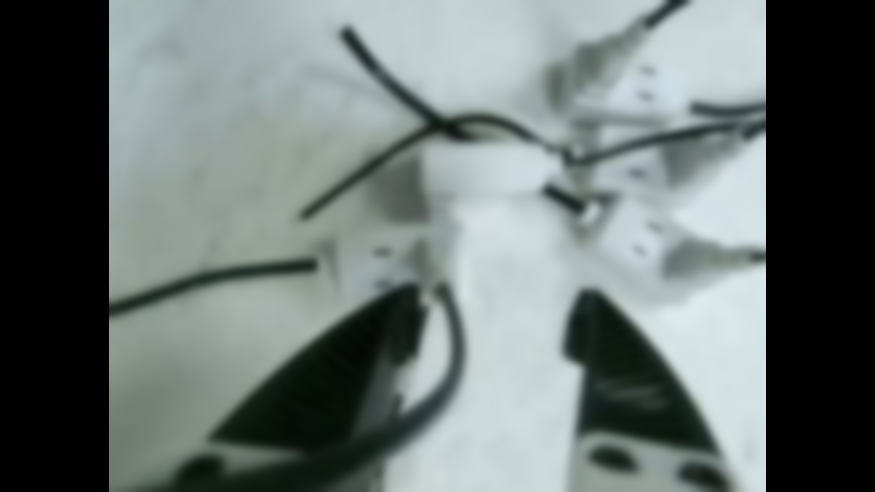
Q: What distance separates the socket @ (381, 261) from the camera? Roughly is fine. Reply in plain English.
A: The camera is separated from the socket @ (381, 261) by 0.19 meters.
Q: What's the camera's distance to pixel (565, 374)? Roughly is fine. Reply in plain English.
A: Looking through the camera, pixel (565, 374) is about 0.21 meters away.
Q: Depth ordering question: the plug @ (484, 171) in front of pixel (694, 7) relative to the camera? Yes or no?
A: yes
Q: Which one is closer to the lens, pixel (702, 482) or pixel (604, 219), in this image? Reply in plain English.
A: Of pixel (702, 482) and pixel (604, 219), the camera is closer to pixel (702, 482).
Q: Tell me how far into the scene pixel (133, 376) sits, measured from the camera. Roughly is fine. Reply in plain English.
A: By my estimate, pixel (133, 376) is 0.20 meters from the camera.
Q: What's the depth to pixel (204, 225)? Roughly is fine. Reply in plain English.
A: Seen from the camera, pixel (204, 225) lies at a depth of 0.21 meters.
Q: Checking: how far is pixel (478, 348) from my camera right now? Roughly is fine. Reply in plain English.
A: Relative to the camera, pixel (478, 348) sits at a depth of 0.21 meters.
